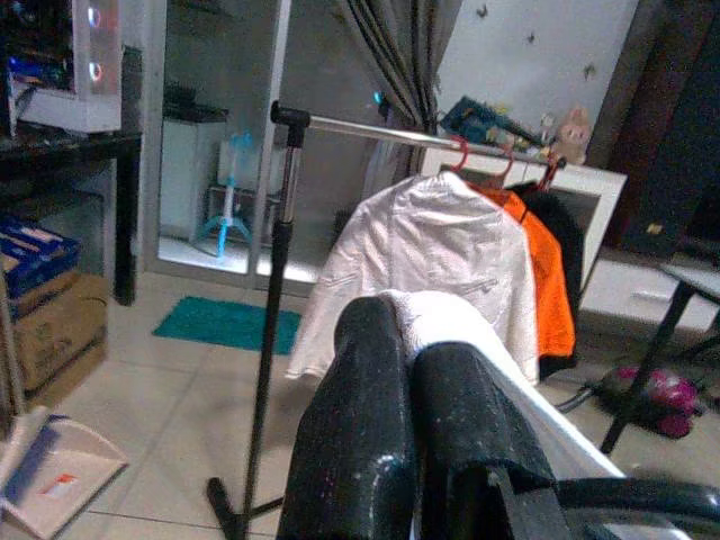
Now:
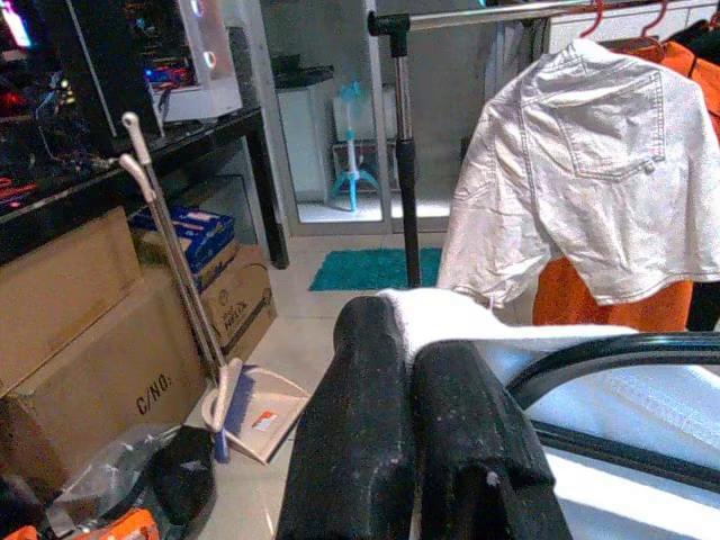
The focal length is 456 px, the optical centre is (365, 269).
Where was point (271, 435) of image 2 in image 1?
[65, 506]
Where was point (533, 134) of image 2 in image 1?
[399, 239]
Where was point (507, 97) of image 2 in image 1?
[381, 202]
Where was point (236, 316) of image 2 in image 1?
[55, 355]
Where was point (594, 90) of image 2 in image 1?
[453, 216]
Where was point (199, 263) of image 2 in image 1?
[23, 289]
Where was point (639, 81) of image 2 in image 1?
[487, 218]
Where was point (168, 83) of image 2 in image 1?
[35, 80]
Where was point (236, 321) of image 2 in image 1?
[54, 360]
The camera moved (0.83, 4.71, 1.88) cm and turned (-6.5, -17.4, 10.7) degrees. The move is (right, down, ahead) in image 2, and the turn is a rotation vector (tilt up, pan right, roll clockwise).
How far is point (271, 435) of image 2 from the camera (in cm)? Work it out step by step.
Same point in image 1: (65, 506)
Lens distortion: small
Without the rotation = (65, 506) rotated by (6.5, 17.4, -10.7) degrees = (278, 451)
Parallax in y = 451 - 435 = 16 px
Pixels from centre = 451 - 269 = 182 px
Depth = (focal length * move down - pixels from centre * move ahead) / parallax = (456 * 4.71 - 182 * 1.88) / 16 = (2147.76 - 342.16) / 16 = 1805.6 / 16 = 112.8 cm
